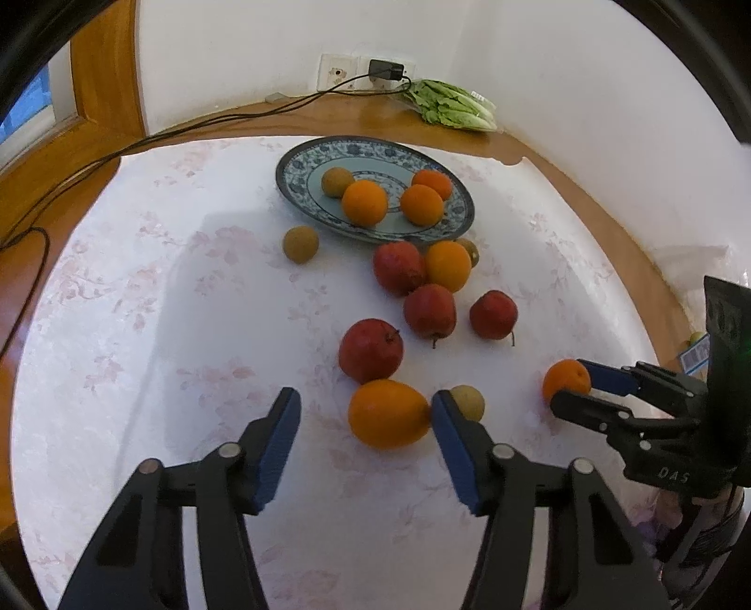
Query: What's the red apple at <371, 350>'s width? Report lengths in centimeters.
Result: roughly 3.0 centimeters
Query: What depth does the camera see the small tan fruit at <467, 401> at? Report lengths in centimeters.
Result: roughly 13.4 centimeters
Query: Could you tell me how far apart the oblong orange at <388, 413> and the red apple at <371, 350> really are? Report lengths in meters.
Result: roughly 0.030 meters
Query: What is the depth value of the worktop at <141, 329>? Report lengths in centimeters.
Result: roughly 13.5 centimeters
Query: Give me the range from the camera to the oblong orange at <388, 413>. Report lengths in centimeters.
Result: roughly 11.3 centimeters
